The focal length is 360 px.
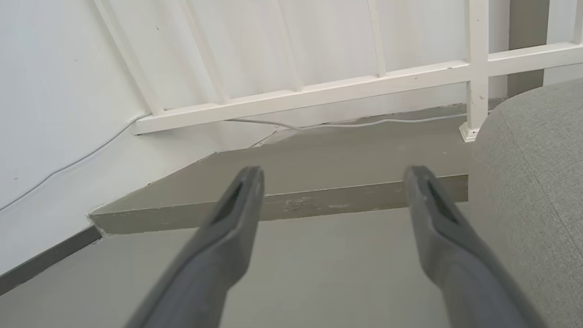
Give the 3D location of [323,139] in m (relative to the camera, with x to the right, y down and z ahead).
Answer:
(0.096, -0.068, 0.999)

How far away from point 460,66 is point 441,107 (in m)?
0.285

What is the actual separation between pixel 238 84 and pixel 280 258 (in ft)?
1.851

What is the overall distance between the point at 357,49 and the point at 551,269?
2.725 ft

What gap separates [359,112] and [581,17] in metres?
0.576

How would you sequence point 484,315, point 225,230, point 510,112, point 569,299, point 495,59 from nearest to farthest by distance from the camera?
point 484,315 → point 225,230 → point 569,299 → point 510,112 → point 495,59

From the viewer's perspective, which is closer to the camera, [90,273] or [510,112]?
[510,112]

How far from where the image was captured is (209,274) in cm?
7.8

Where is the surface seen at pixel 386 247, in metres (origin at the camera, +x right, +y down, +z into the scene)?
(0.193, 0.166, 0.706)

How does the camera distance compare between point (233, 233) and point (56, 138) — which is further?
point (56, 138)

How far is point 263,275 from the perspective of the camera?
2.441 ft

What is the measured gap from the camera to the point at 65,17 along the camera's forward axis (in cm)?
81.7

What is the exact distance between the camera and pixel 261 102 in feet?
2.833

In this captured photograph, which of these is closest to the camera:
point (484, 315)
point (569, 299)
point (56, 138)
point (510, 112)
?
point (484, 315)

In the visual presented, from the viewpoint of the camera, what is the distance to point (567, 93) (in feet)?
1.242

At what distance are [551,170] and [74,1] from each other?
0.959 meters

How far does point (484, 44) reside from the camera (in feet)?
2.258

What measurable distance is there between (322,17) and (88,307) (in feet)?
2.942

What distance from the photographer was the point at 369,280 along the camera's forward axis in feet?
2.139

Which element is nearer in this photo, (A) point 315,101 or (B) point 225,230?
(B) point 225,230

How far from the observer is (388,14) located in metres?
0.916

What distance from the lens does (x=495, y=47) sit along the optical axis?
92.5 centimetres

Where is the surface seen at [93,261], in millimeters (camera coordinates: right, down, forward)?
(-497, 247, 955)
